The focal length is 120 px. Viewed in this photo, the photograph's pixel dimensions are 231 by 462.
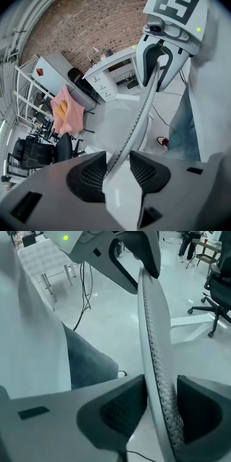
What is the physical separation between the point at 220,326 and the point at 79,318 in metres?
1.660

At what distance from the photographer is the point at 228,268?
62.8 cm

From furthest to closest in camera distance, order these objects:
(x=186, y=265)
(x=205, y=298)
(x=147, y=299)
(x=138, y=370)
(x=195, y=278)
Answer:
(x=186, y=265)
(x=195, y=278)
(x=205, y=298)
(x=138, y=370)
(x=147, y=299)

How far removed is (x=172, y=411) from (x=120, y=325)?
1175 mm

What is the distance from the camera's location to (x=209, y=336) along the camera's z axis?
943mm

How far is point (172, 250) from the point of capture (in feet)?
7.606

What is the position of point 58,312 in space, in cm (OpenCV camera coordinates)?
(-72.0, -38.5, 146.8)

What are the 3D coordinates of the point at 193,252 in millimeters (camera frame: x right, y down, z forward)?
(1702, -2250, 1760)

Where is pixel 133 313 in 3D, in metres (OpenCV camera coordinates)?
(0.181, -0.362, 1.277)

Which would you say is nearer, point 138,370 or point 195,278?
point 138,370

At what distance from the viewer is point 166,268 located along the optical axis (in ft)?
5.810

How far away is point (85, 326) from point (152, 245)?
1239mm

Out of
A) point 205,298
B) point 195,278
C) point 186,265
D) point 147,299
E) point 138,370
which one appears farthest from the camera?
point 186,265

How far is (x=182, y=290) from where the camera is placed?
1377 millimetres

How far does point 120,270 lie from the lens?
0.442ft

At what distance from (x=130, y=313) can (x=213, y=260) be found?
193.2 centimetres

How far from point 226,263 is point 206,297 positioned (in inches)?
22.37

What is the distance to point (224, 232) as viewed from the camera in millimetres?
418

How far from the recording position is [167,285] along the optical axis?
1.473 m

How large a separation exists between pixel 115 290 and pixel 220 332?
1483 mm

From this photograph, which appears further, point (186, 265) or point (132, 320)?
point (186, 265)
